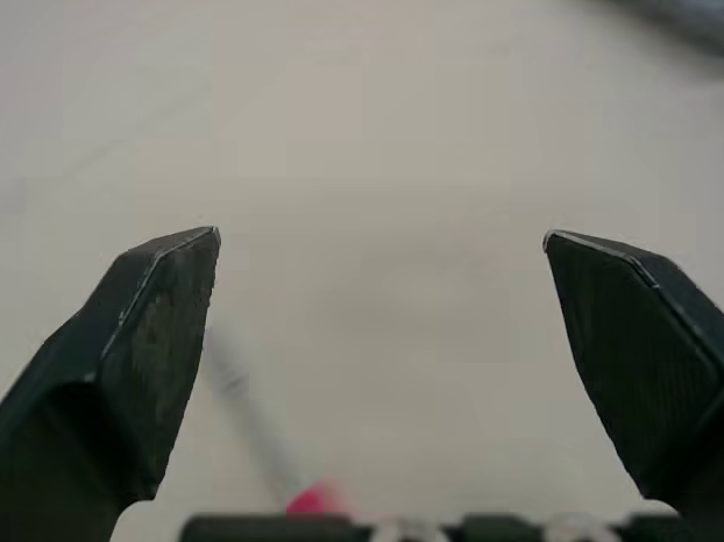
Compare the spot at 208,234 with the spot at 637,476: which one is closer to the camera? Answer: spot at 637,476
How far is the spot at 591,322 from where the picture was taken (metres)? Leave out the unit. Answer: 0.080
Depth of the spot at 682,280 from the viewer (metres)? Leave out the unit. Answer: 0.066
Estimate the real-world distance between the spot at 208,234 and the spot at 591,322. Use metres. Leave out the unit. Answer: 0.075
